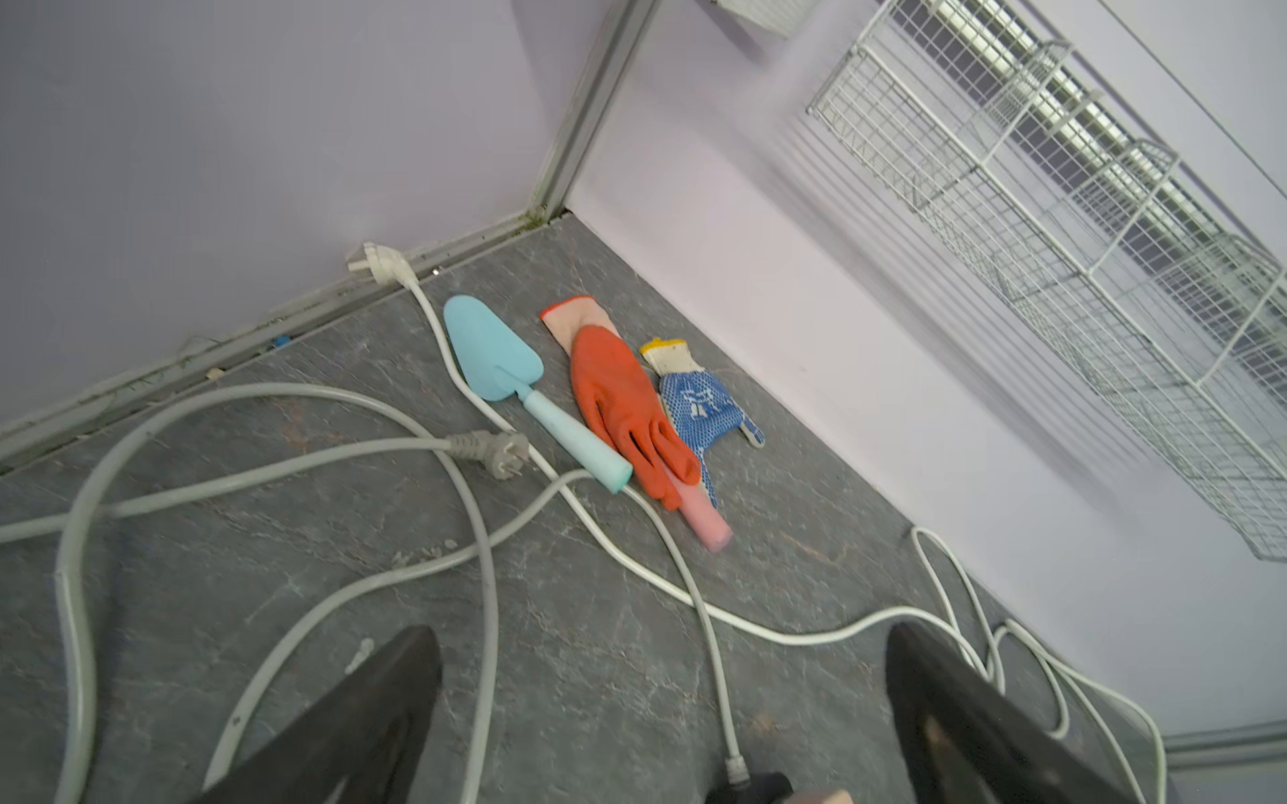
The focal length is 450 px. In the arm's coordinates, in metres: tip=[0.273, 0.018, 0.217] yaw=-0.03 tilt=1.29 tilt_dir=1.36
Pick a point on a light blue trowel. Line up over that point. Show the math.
Light blue trowel: pixel (503, 366)
Where the gripper would land: (411, 780)
Error right in the image ≈ -0.018 m, after correcting for the viewing angle (in raw pixels, the point is right of the landing spot)
Error up in the image ≈ 0.250 m
Image right, in the arm's axes = (cos(yaw), sin(yaw)) = (cos(-0.03), sin(-0.03)) = (1.000, -0.030)
Image up, in the arm's axes = (-sin(yaw), cos(yaw)) = (0.030, 1.000)
Move = error right × image right + error up × image up = -0.018 × (1.000, -0.030) + 0.250 × (0.030, 1.000) = (-0.010, 0.251) m
Goal = tip + move = (0.273, 0.018) + (-0.010, 0.251) = (0.263, 0.269) m
Distance to move = √((-0.010)² + 0.251²) = 0.251 m
Lined up already (within 0.02 m)? 0.251 ≥ 0.02, so no
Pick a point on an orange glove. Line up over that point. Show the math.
Orange glove: pixel (619, 403)
Where the gripper would land: (411, 780)
Error right in the image ≈ 0.079 m
Error up in the image ≈ 0.240 m
Image right, in the arm's axes = (cos(yaw), sin(yaw)) = (cos(-0.03), sin(-0.03)) = (1.000, -0.030)
Image up, in the arm's axes = (-sin(yaw), cos(yaw)) = (0.030, 1.000)
Move = error right × image right + error up × image up = 0.079 × (1.000, -0.030) + 0.240 × (0.030, 1.000) = (0.086, 0.238) m
Goal = tip + move = (0.273, 0.018) + (0.086, 0.238) = (0.359, 0.256) m
Distance to move = √(0.086² + 0.238²) = 0.253 m
Lined up already (within 0.02 m)? 0.253 ≥ 0.02, so no
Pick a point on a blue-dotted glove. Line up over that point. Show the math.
Blue-dotted glove: pixel (704, 411)
Where the gripper would land: (411, 780)
Error right in the image ≈ 0.192 m
Error up in the image ≈ 0.300 m
Image right, in the arm's axes = (cos(yaw), sin(yaw)) = (cos(-0.03), sin(-0.03)) = (1.000, -0.030)
Image up, in the arm's axes = (-sin(yaw), cos(yaw)) = (0.030, 1.000)
Move = error right × image right + error up × image up = 0.192 × (1.000, -0.030) + 0.300 × (0.030, 1.000) = (0.201, 0.294) m
Goal = tip + move = (0.273, 0.018) + (0.201, 0.294) = (0.474, 0.312) m
Distance to move = √(0.201² + 0.294²) = 0.356 m
Lined up already (within 0.02 m)? 0.356 ≥ 0.02, so no
